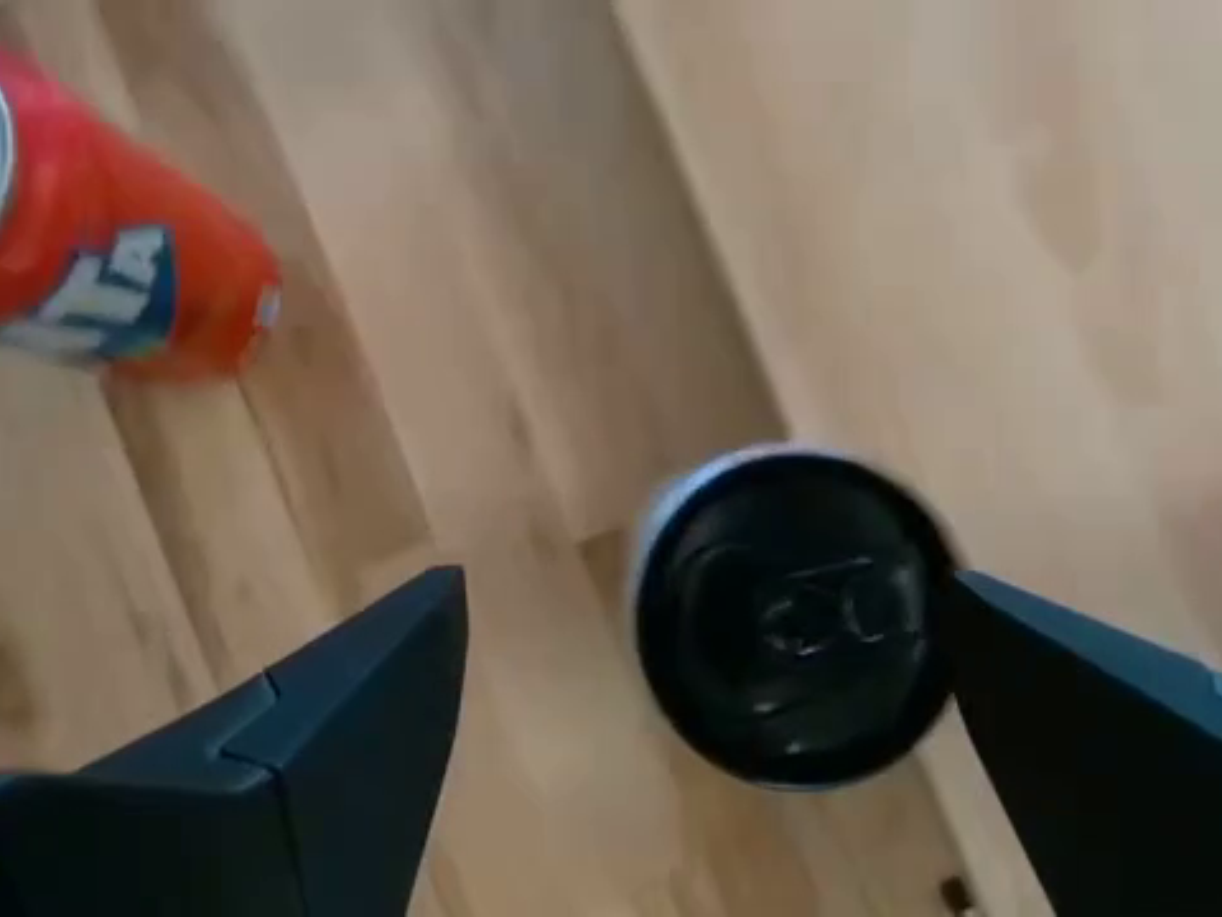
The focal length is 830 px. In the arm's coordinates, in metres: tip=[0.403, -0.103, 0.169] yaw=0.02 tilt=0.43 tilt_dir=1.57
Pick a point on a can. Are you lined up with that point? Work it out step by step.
Can: pixel (14, 233)
Where the gripper would land: (710, 589)
Offset right in the image ≈ -0.137 m
Offset up in the image ≈ 0.068 m
Image right, in the arm's axes = (cos(yaw), sin(yaw)) = (cos(0.02), sin(0.02)) = (1.000, 0.020)
Image up, in the arm's axes = (-sin(yaw), cos(yaw)) = (-0.020, 1.000)
Move = offset right · image right + offset up · image up = -0.137 · (1.000, 0.020) + 0.068 · (-0.020, 1.000) = (-0.138, 0.065) m
Goal = tip + move = (0.403, -0.103) + (-0.138, 0.065) = (0.265, -0.038) m
Distance to move = √((-0.138)² + 0.065²) = 0.153 m
Lined up (within 0.02 m)? 0.153 ≥ 0.02, so no
